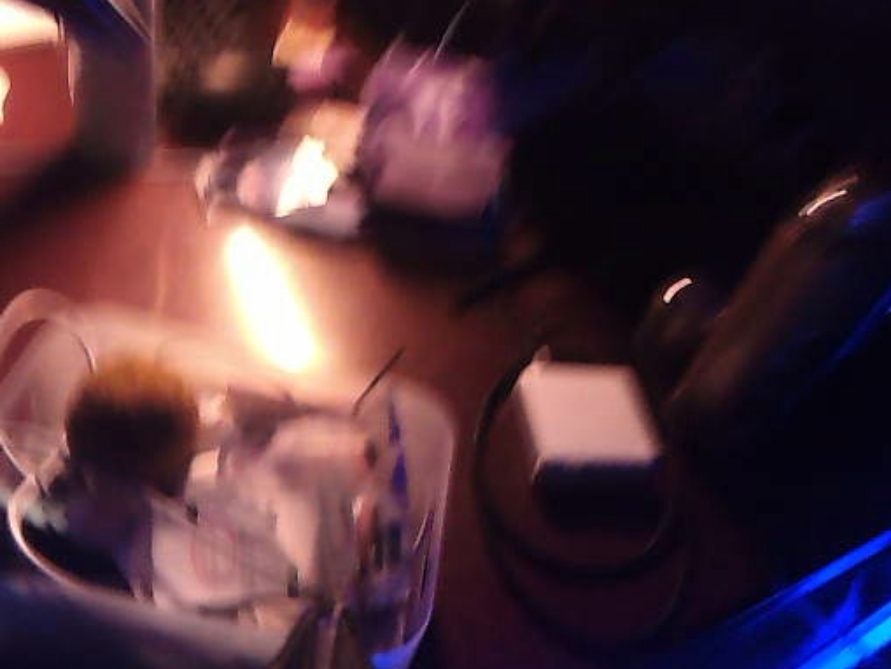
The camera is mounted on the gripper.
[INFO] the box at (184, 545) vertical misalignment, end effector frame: down by 19.9 centimeters
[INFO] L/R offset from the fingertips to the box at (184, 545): left by 9.4 centimeters
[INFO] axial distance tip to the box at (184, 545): 19.1 centimeters
